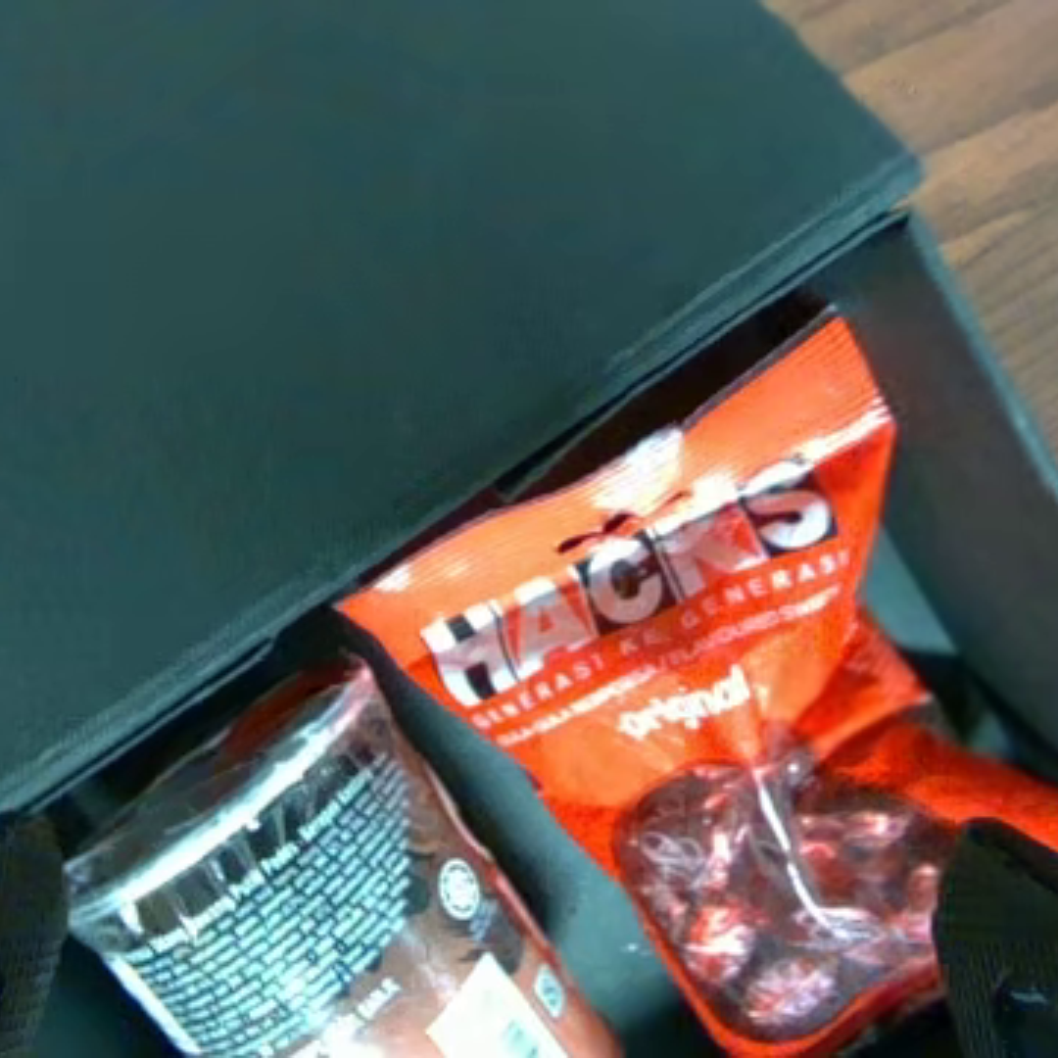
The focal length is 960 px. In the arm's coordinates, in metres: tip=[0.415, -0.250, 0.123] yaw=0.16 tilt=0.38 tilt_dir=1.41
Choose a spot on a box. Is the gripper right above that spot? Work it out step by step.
Box: at (77, 307)
Spot straight below the gripper: (422, 639)
Gap right in the picture ≈ -0.058 m
Gap up in the picture ≈ 0.063 m
Picture right, in the arm's axes = (cos(yaw), sin(yaw)) = (cos(0.16), sin(0.16)) = (0.987, 0.159)
Picture up, in the arm's axes = (-sin(yaw), cos(yaw)) = (-0.159, 0.987)
Move = gap right × picture right + gap up × picture up = -0.058 × (0.987, 0.159) + 0.063 × (-0.159, 0.987) = (-0.067, 0.053) m
Target = tip + move = (0.415, -0.250) + (-0.067, 0.053) = (0.348, -0.197) m
Distance to move = √((-0.067)² + 0.053²) = 0.085 m
Lined up (within 0.02 m)? 0.085 ≥ 0.02, so no
